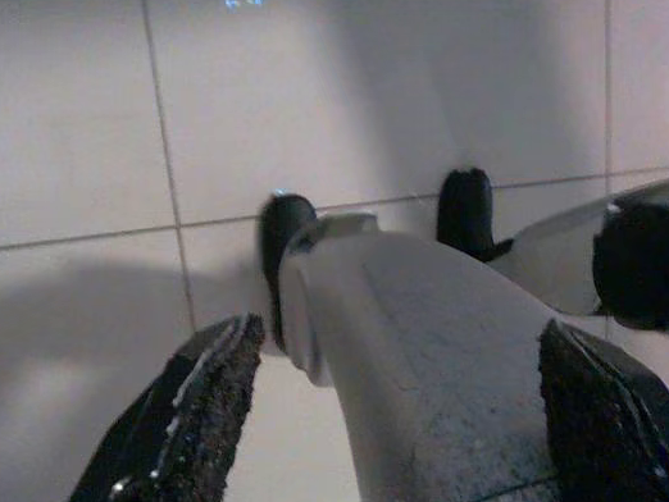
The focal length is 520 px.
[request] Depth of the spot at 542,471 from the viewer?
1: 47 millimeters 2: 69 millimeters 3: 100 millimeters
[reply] 3
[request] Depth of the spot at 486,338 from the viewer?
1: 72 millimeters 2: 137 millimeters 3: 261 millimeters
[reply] 2
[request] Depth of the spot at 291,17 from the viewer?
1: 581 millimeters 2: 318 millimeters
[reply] 1
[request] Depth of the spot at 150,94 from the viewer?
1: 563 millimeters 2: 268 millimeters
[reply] 1
